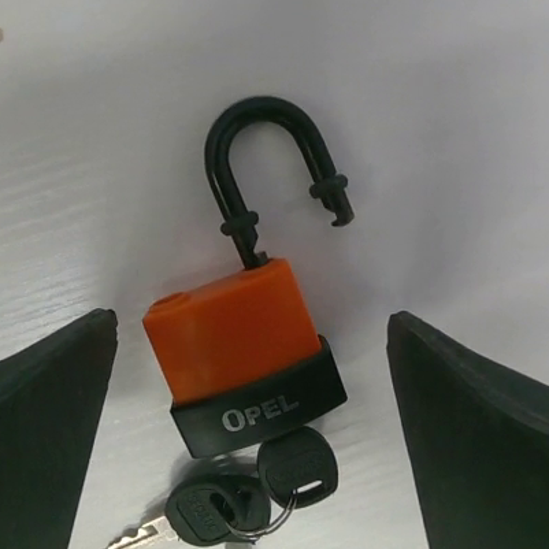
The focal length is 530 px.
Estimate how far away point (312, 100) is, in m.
0.142
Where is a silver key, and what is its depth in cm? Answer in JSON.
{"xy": [156, 530], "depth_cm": 17.0}
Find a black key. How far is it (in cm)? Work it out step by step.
Location: (296, 462)
Edges: (262, 483), (333, 455)
Apparent span = sqrt((333 - 262)^2 + (483 - 455)^2) = 76 px
Real span ≈ 2.2 cm
Distance = focal length * real span / apparent span = 530 * 2.2 / 76 = 15.3 cm
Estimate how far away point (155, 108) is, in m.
0.141
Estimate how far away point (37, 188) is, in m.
0.145
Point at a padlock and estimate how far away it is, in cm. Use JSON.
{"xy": [248, 366], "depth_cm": 13.7}
